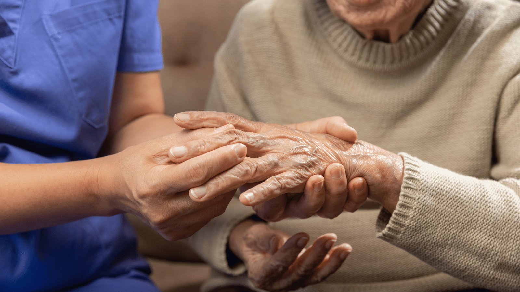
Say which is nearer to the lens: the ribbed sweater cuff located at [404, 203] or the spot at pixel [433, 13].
the ribbed sweater cuff located at [404, 203]
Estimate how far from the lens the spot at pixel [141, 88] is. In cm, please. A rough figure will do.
72 cm
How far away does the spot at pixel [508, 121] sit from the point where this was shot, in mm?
667 mm
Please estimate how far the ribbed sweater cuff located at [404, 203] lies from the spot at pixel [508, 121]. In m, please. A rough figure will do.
0.20 m
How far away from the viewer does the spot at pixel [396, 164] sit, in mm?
606 mm
